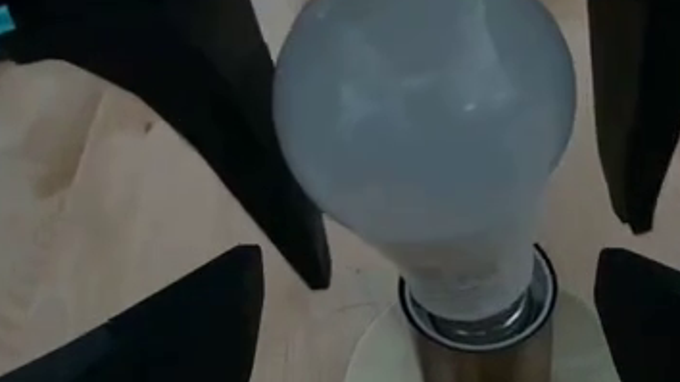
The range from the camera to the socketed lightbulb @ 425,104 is 10.6 centimeters.
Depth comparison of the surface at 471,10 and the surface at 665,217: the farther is the surface at 665,217.
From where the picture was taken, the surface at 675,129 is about 12.0 centimeters away.
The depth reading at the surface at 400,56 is 10.7 centimeters.
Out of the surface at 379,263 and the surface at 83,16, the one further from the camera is the surface at 379,263.
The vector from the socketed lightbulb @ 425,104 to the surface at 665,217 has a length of 19.4 centimeters.
